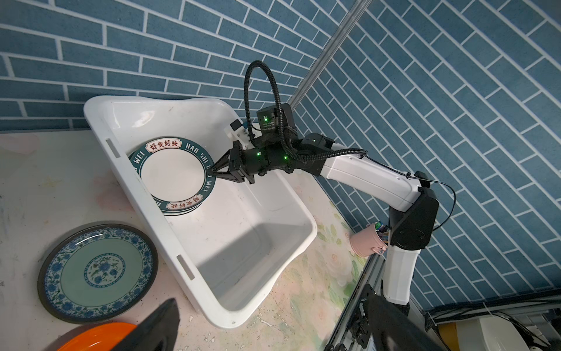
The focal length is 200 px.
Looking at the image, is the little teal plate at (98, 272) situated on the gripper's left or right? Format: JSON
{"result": "left"}

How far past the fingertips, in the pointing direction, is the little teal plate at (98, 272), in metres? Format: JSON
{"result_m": 0.18}

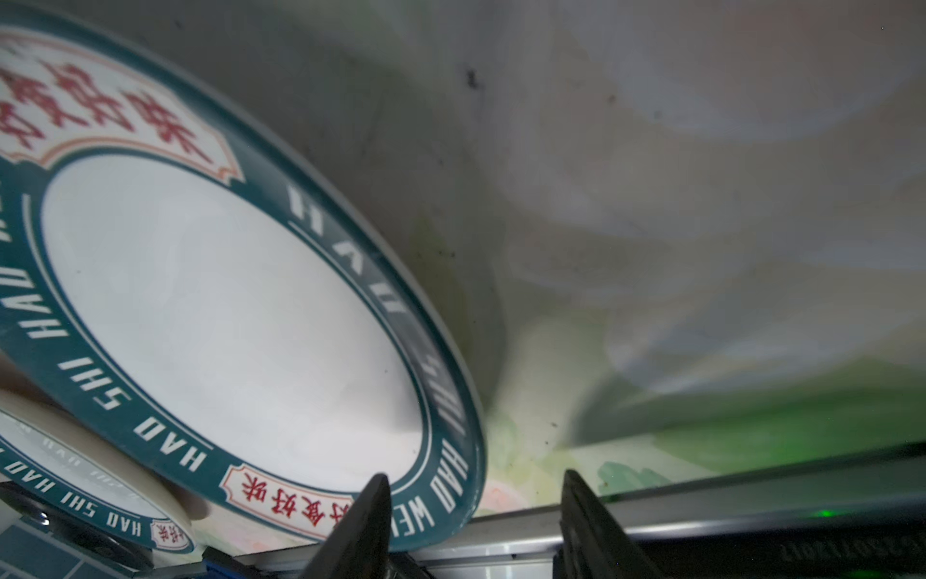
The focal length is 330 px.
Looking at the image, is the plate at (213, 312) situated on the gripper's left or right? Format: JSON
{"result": "left"}

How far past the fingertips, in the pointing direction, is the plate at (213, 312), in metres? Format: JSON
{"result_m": 0.03}

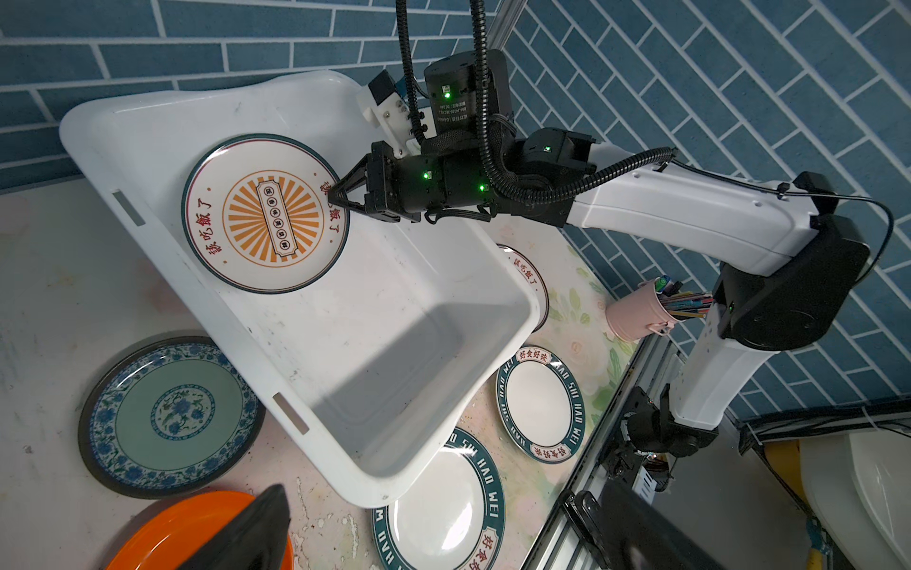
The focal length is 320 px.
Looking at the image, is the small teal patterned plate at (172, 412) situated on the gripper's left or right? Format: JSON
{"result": "left"}

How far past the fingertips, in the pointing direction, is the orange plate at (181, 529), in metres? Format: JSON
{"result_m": 0.12}

